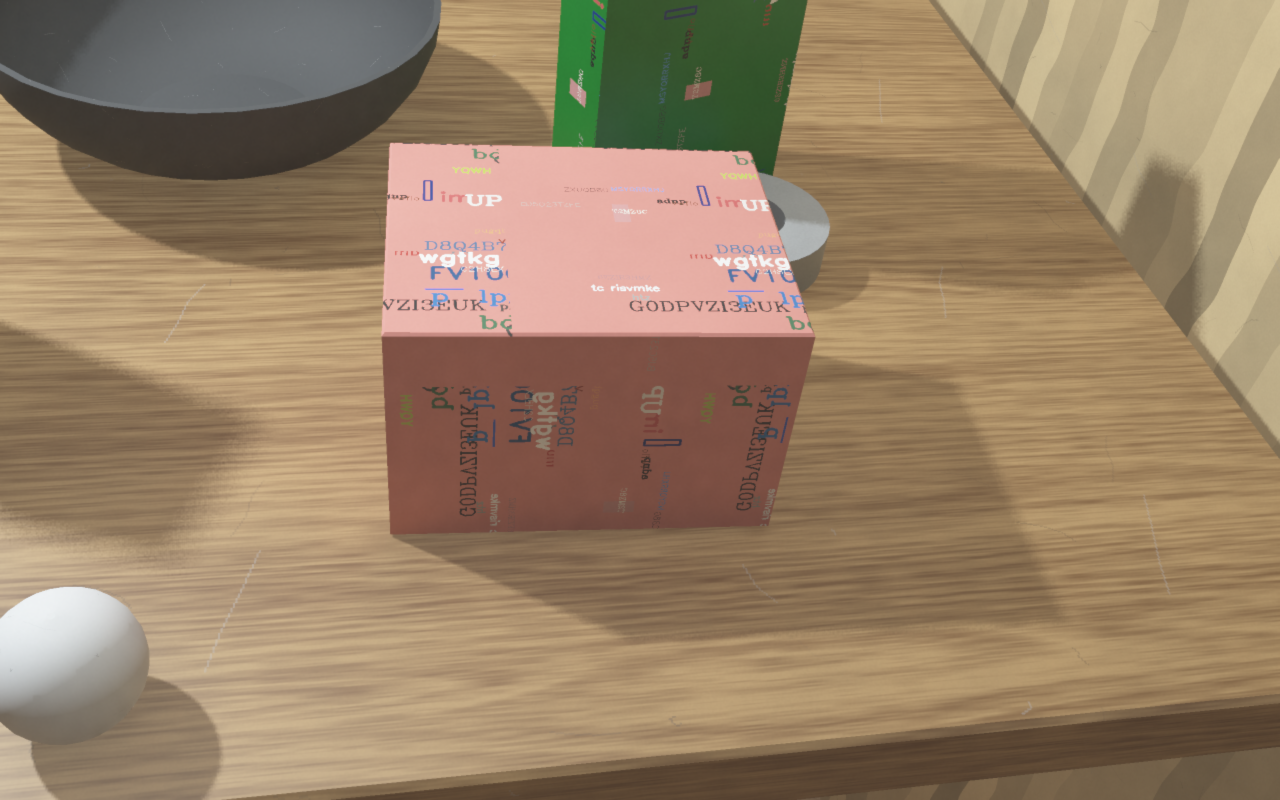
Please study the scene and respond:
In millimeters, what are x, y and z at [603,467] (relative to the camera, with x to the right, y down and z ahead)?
(-11, 21, 386)

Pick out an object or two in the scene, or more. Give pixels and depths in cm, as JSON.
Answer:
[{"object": "bowl", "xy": [211, 75], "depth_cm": 58.6}, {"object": "box", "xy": [585, 340], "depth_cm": 35.1}]

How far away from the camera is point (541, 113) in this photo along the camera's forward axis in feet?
1.96

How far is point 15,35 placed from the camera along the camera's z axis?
53.5cm

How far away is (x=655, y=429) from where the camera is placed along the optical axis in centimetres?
37.8

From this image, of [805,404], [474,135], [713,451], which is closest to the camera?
[713,451]

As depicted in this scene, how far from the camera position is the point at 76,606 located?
0.32m

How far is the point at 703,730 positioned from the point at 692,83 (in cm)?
27.0

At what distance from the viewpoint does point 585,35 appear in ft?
1.59

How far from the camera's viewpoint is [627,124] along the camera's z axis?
50.5cm

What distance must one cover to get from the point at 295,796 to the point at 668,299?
0.17 m

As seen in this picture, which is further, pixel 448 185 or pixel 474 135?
pixel 474 135

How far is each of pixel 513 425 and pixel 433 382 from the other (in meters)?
0.03

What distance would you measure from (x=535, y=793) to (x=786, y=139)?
361 millimetres

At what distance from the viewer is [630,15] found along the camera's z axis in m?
0.47

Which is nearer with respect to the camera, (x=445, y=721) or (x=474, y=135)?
(x=445, y=721)

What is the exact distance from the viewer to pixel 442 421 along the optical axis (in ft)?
1.20

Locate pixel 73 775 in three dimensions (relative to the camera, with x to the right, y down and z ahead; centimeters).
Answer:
(-14.5, 9.6, 32.5)
